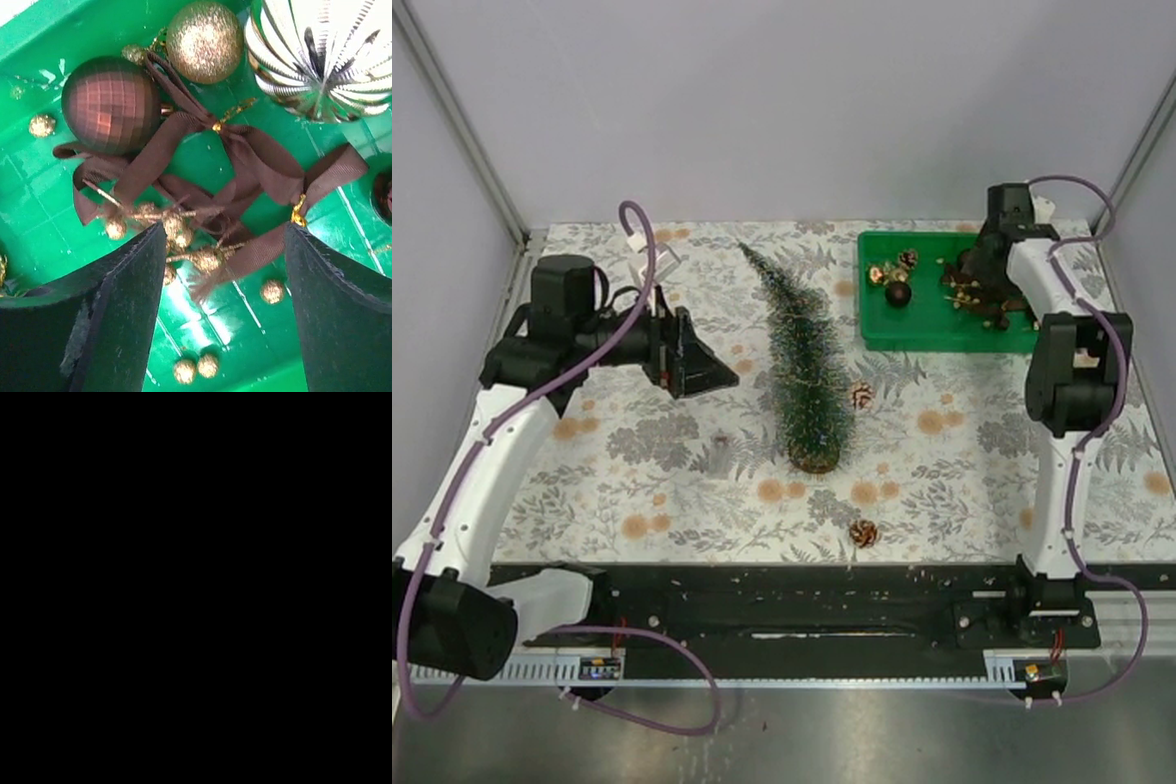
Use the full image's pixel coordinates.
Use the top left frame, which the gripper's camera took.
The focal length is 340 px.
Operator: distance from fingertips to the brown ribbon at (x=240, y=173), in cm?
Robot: 4.6
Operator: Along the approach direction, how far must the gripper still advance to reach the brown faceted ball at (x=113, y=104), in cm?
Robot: 4.6
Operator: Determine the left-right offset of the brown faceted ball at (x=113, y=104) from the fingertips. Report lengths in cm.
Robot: 4.9 to the left
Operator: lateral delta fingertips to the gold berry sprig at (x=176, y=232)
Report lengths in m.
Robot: 0.026 to the left
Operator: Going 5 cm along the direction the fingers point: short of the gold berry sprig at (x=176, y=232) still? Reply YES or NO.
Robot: NO
